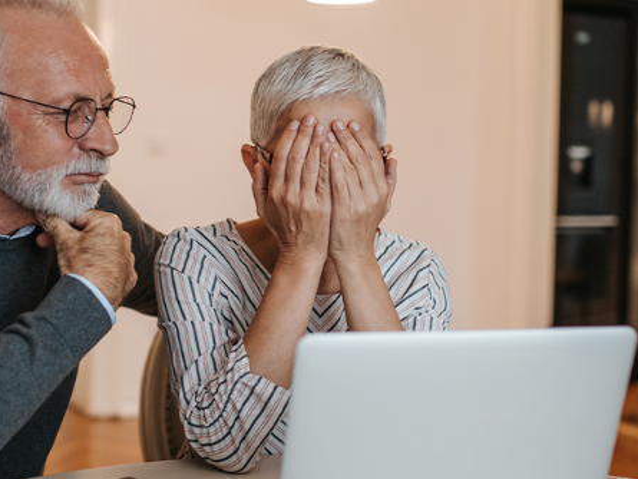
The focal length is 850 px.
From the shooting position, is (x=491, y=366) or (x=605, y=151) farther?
(x=605, y=151)

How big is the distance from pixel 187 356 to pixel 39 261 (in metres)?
0.35

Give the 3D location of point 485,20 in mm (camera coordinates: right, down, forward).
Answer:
(841, -1105, 4372)

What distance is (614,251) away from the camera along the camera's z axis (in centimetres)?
506

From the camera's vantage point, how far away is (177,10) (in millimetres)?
3841

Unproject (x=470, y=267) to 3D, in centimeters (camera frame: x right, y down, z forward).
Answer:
(79, 15, 444)

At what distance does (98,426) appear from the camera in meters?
3.65

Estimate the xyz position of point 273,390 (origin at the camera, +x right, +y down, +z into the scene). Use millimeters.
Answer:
(-56, 186, 1044)

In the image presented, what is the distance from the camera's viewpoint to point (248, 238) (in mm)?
1346

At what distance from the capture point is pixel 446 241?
4399 millimetres

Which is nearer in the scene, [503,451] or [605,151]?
[503,451]

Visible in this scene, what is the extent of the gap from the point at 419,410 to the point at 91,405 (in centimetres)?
341

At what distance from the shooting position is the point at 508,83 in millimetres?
4193

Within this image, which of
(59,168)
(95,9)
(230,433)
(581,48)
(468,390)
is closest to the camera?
(468,390)

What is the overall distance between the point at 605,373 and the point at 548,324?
12.0 ft

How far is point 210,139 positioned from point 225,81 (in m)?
0.28

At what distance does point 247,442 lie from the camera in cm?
100

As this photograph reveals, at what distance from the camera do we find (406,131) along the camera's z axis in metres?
4.29

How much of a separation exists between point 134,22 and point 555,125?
79.9 inches

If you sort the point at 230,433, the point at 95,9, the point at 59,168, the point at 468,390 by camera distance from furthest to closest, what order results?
the point at 95,9 → the point at 59,168 → the point at 230,433 → the point at 468,390

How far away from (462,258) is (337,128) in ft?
10.9

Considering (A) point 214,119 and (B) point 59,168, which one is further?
(A) point 214,119

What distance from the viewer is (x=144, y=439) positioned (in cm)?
139
